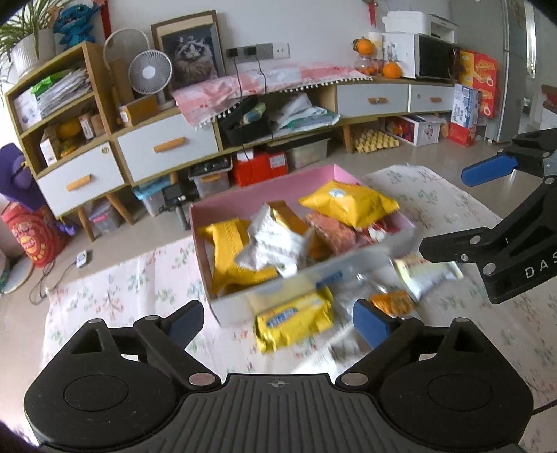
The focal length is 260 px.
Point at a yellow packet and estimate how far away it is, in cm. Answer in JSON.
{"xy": [306, 316], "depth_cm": 22.5}
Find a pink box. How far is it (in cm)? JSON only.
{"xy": [236, 308], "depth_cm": 25.1}
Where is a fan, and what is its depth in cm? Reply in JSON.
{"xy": [149, 73], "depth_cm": 75.8}
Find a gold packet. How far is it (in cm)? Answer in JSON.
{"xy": [229, 238], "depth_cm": 30.2}
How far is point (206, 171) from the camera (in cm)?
100.5
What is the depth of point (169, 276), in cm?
33.5
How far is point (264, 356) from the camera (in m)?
0.242
